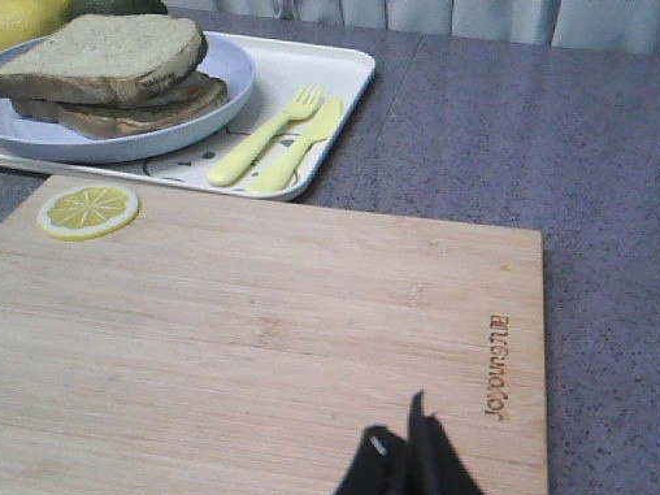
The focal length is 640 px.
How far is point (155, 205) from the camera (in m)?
0.41
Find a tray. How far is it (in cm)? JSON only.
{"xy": [290, 65], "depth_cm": 62.1}
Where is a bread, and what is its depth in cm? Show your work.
Position in the image: (103, 59)
Edge pixels: (11, 60), (200, 60)
Span in pixels = 200 - 11 = 189 px
Real span ≈ 14.6 cm
Distance from the camera = focal length * real span / span in pixels = 640 * 14.6 / 189 = 49.4 cm
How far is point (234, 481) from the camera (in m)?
0.27
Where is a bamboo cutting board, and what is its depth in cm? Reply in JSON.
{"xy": [190, 367], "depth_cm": 31.4}
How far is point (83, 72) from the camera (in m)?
0.46
